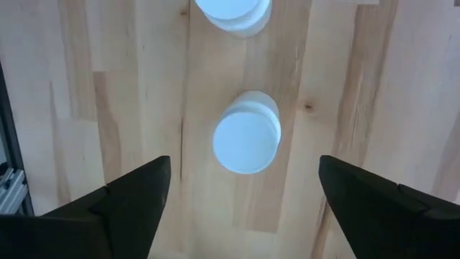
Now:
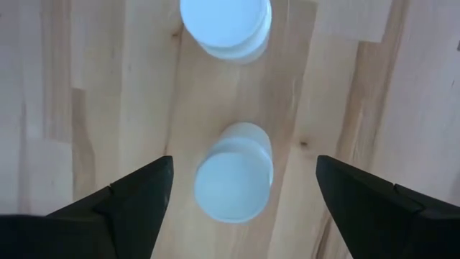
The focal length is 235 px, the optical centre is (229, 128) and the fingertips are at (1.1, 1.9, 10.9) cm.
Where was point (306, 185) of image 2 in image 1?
[312, 144]
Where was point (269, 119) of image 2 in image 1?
[275, 86]
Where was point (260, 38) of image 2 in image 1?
[263, 7]
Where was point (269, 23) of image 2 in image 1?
out of view
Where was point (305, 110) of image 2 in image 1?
[308, 76]
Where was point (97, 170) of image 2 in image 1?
[122, 144]
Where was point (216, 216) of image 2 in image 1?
[232, 168]
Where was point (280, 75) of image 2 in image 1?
[283, 44]
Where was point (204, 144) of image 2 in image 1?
[217, 113]
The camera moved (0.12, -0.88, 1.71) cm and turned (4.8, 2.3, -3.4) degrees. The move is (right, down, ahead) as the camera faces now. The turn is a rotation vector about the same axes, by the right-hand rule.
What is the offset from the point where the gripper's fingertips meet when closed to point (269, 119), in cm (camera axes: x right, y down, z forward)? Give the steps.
Same point in image 1: (275, 86)
Lens distortion: small
Corrected for the turn = (275, 86) rotated by (-4.8, -2.3, 3.4) degrees = (267, 109)
Shift in y = 109 - 119 = -10 px
Pixels from centre = 109 - 128 = -19 px
Depth = (focal length · move down - pixels from centre · move ahead) / shift = (235 · (-0.88) - (-19) · 1.71) / (-10) = (-206.8 - (-32.49)) / (-10) = -174.31 / (-10) = 17.4 cm
Right of the camera = (x - centre x) · depth / focal length = (269 - 229) · 17.4 / 235 = 3.0 cm
Down from the camera = (y - centre y) · depth / focal length = (119 - 128) · 17.4 / 235 = -0.7 cm
Offset = (right, down, depth) - fingertips = (3.0, -0.7, 17.4) - (1.1, 1.9, 10.9) = (1.9, -2.6, 6.5) cm
Is that point where the fingertips would close? no
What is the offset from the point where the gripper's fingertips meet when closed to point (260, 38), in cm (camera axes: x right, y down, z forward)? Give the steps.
Same point in image 1: (263, 7)
Lens distortion: small
Corrected for the turn = (263, 7) rotated by (-4.8, -2.3, 3.4) degrees = (259, 33)
Shift in y = 33 - 38 = -5 px, too small to triangulate
Estimated depth ≈ 10.6 cm
Right of the camera = (x - centre x) · depth / focal length = (260 - 229) · 10.6 / 235 = 1.4 cm
Down from the camera = (y - centre y) · depth / focal length = (38 - 128) · 10.6 / 235 = -4.1 cm
Offset = (right, down, depth) - fingertips = (1.4, -4.1, 10.6) - (1.1, 1.9, 10.9) = (0.3, -6.0, -0.3) cm
Is that point where the fingertips would close? no
